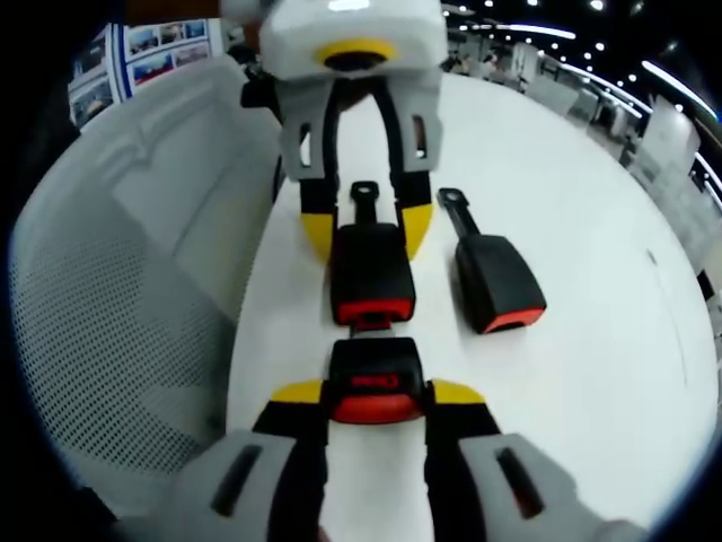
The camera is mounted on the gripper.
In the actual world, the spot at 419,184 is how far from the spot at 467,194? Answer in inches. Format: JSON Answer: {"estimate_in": 5.0}
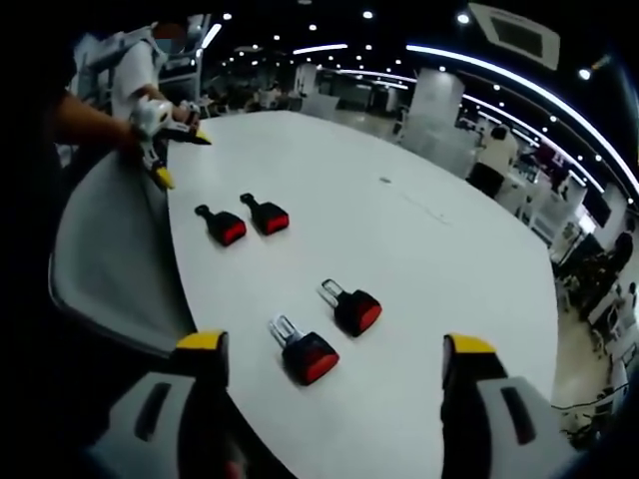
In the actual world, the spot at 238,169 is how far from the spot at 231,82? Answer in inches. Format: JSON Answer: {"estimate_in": 203.5}
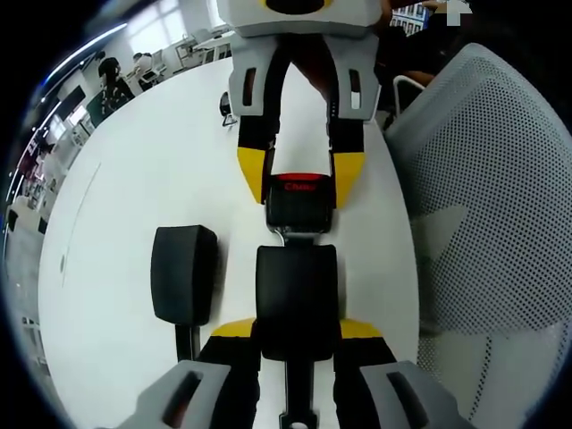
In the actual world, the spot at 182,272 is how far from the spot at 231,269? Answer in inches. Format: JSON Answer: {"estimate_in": 1.6}
